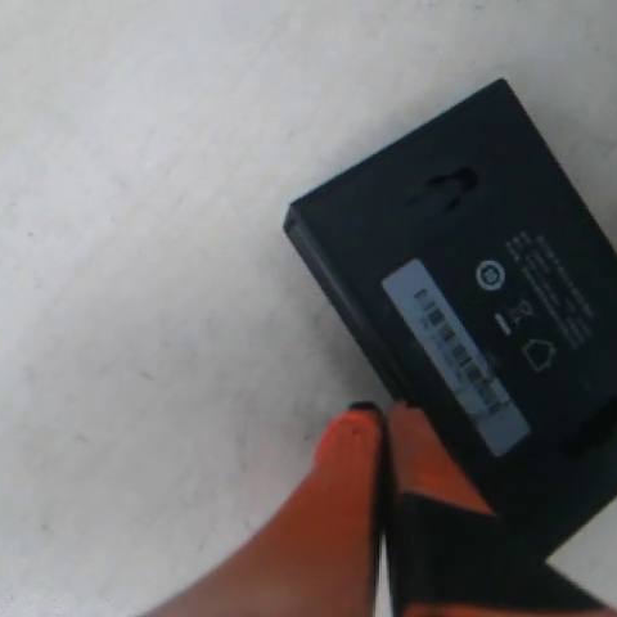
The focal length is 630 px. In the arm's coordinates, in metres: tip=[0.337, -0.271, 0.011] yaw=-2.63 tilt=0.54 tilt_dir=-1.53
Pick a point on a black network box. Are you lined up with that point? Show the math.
Black network box: pixel (499, 310)
Spot straight below the gripper: (370, 439)
Gap right in the picture ≈ 0.019 m
Gap up in the picture ≈ 0.026 m
Picture right, in the arm's axes = (cos(yaw), sin(yaw)) = (cos(-2.63), sin(-2.63)) = (-0.872, -0.490)
Picture up, in the arm's axes = (-sin(yaw), cos(yaw)) = (0.490, -0.872)
Move = gap right · picture right + gap up · picture up = 0.019 · (-0.872, -0.490) + 0.026 · (0.490, -0.872) = (-0.004, -0.032) m
Target = tip + move = (0.337, -0.271) + (-0.004, -0.032) = (0.333, -0.303) m
Distance to move = √((-0.004)² + (-0.032)²) = 0.032 m
Lined up (within 0.02 m)? 0.032 ≥ 0.02, so no
